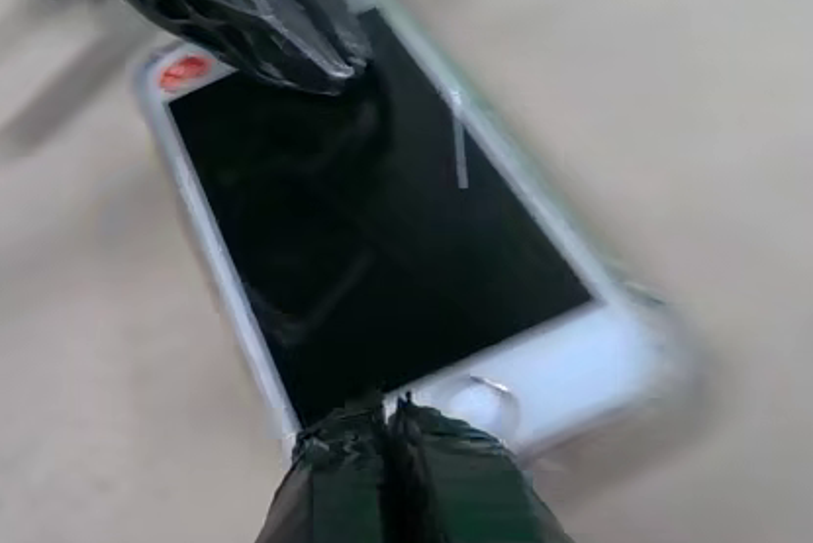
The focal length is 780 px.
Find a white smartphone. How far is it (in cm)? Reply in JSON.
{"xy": [520, 338], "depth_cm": 11.3}
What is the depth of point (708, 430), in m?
0.105
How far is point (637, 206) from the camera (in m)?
0.119
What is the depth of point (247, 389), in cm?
12.4
